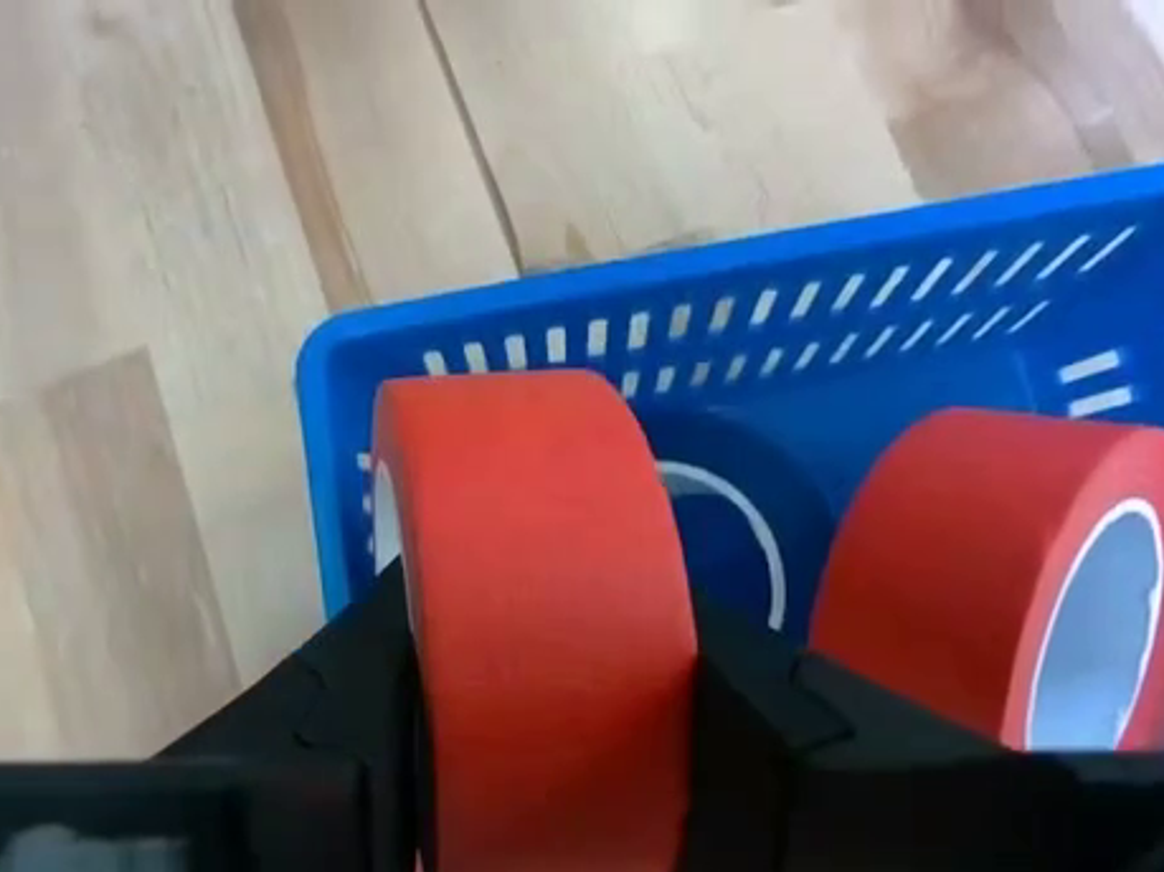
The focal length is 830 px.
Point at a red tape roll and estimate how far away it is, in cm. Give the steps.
Location: (523, 505)
Edges: (418, 650), (689, 610)
Size in the image = sqrt((689 - 418)^2 + (650 - 610)^2) = 274 px
Physical size: about 2.5 cm
Depth = focal length * physical size / size in the image = 830 * 2.5 / 274 = 7.6 cm
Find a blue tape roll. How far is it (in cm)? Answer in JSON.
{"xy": [754, 518], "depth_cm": 17.1}
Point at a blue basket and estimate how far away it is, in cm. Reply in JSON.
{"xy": [1058, 300], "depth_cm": 15.1}
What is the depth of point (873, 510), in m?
0.105
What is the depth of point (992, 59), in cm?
18.2
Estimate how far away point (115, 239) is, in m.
0.201
